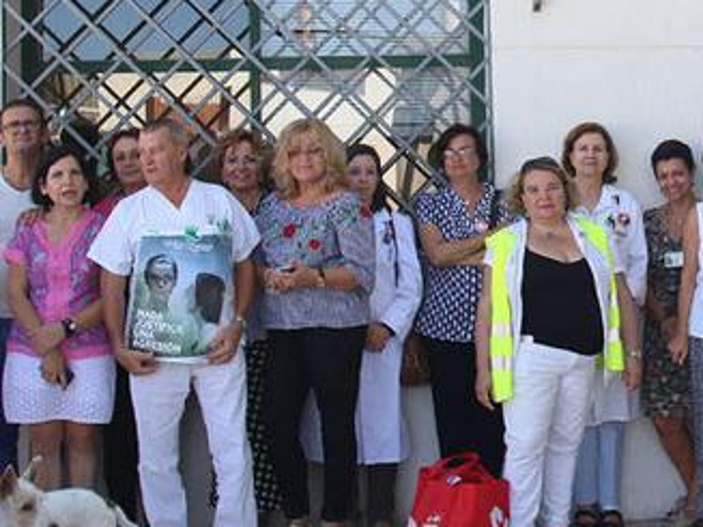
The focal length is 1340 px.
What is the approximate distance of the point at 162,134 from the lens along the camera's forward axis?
533 centimetres

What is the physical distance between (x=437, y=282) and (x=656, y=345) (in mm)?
1009

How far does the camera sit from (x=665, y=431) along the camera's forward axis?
5.77 m

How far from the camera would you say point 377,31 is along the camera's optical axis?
6193mm

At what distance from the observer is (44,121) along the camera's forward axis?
5.82 m

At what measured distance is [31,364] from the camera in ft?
17.9

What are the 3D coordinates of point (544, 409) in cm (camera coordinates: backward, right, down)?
(-519, 75, 57)

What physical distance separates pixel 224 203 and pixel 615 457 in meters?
2.03

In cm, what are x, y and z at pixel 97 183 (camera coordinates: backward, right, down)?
(-597, -110, -35)

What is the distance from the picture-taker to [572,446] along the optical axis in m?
5.31

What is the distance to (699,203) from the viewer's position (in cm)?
576

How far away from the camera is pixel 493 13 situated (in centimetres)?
602

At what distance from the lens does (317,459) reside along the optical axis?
5.83 m

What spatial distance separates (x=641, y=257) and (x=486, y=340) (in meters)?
0.85

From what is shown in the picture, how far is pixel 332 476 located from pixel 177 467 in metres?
0.64

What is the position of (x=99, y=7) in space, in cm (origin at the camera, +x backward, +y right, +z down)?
(-632, -116, -119)

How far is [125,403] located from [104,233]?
81 centimetres

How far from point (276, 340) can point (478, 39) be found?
1.72 m

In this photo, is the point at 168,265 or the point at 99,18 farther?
the point at 99,18
